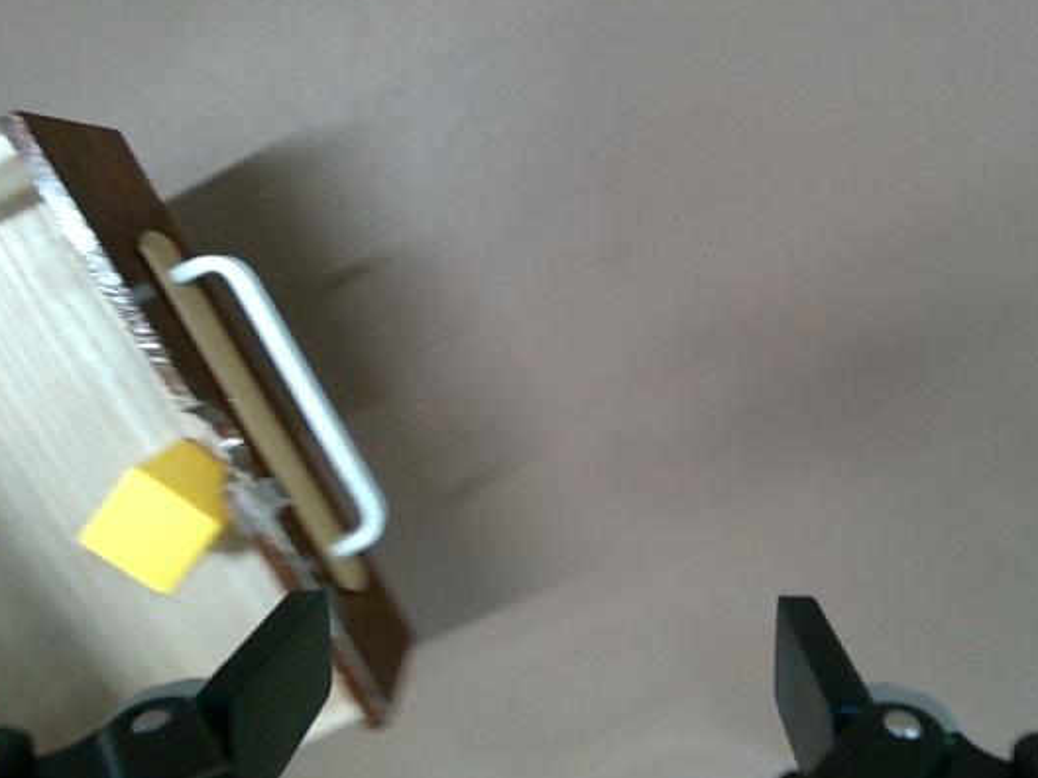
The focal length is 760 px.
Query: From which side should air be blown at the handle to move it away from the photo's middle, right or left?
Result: Right.
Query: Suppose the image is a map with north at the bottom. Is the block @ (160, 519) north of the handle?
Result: Yes.
